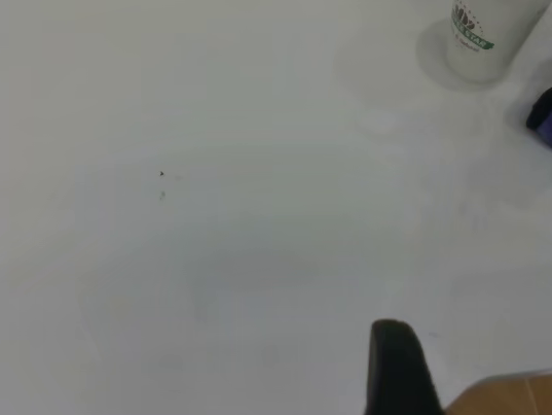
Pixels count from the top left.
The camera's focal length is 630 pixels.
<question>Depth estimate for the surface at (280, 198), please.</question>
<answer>Roughly 535 millimeters from the viewpoint.</answer>
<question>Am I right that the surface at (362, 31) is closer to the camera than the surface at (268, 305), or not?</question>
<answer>no</answer>
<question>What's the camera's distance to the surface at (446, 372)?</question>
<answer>Maybe 467 millimeters.</answer>
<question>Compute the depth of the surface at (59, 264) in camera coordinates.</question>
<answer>The depth is 511 millimeters.</answer>
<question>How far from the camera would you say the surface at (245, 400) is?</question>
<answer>Roughly 460 millimeters from the viewpoint.</answer>
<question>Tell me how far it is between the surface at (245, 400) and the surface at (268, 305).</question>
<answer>Around 74 millimeters.</answer>
